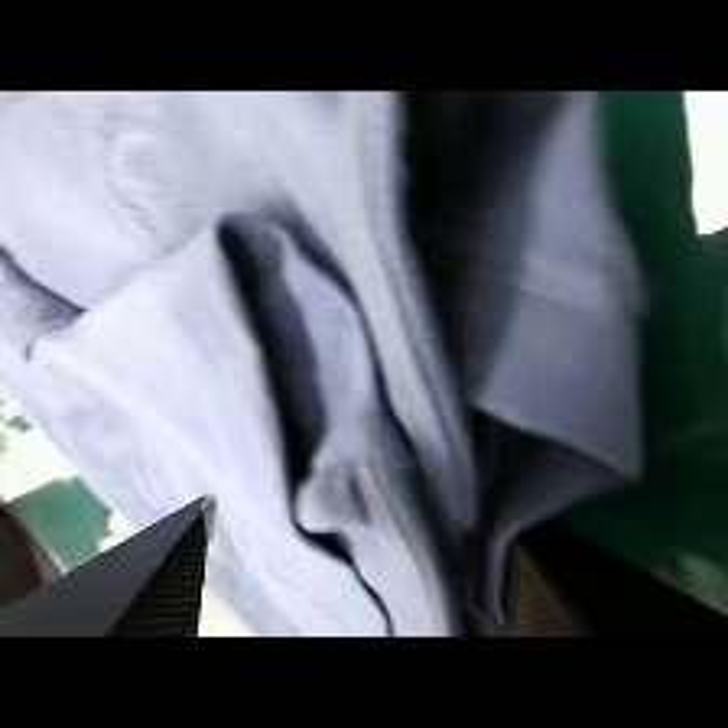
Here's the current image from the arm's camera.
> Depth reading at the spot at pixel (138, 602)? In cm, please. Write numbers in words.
twelve centimetres
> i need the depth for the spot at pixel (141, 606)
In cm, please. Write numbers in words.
thirteen centimetres
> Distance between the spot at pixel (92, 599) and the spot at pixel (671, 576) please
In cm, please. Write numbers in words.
ten centimetres
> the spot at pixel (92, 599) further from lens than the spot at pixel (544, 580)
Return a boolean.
false
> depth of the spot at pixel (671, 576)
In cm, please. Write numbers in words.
thirteen centimetres
